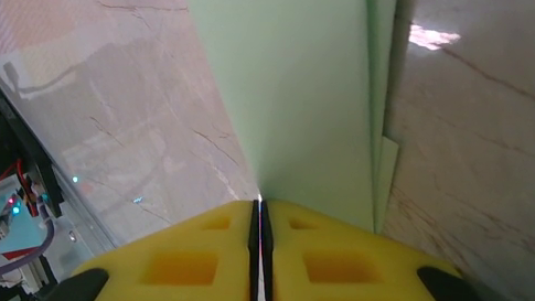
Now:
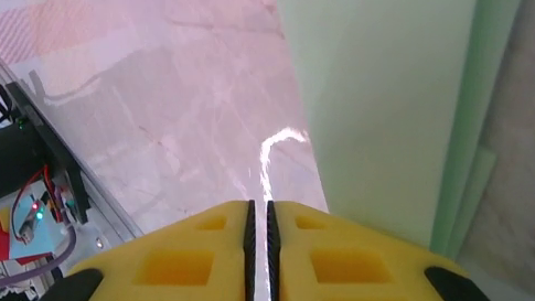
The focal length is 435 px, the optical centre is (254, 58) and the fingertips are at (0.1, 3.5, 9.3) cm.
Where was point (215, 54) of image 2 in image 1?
[140, 37]
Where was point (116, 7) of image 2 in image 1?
out of view
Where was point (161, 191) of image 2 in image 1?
[125, 184]
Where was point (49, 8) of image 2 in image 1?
[7, 0]
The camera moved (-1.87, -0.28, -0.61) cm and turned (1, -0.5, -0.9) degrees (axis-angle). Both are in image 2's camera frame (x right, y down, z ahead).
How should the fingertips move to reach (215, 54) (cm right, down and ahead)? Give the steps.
Match in image 1: (140, 37)
Lens distortion: small
With the camera's turn undone = (140, 37) rotated by (-1, 0.5, 0.9) degrees = (144, 43)
Disparity in x = 144 - 215 = -71 px
Pixels from centre = 144 - 254 = -110 px
Depth = (focal length × move right - pixels from centre × move ahead) / disparity = (435 × (-1.87) - (-110) × (-0.61)) / (-71) = (-813.45 - 67.1) / (-71) = -880.55 / (-71) = 12.4 cm
Right of the camera = (x - centre x) × depth / focal length = (215 - 254) × 12.4 / 435 = -1.1 cm
Down from the camera = (y - centre y) × depth / focal length = (54 - 58) × 12.4 / 435 = -0.1 cm
Offset = (right, down, depth) - fingertips = (-1.1, -0.1, 12.4) - (0.1, 3.5, 9.3) = (-1.2, -3.6, 3.1) cm
Between the fingers? no
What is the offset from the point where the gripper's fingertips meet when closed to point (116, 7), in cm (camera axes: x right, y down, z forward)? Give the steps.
Match in image 1: out of view, so can't triangulate
Depth by eye ≈ 17.2 cm
Right of the camera = (x - centre x) × depth / focal length = (116 - 254) × 17.2 / 435 = -5.5 cm
Down from the camera = (y - centre y) × depth / focal length = (7 - 58) × 17.2 / 435 = -2.0 cm
Offset = (right, down, depth) - fingertips = (-5.5, -2.0, 17.2) - (0.1, 3.5, 9.3) = (-5.6, -5.5, 7.9) cm
Between the fingers? no
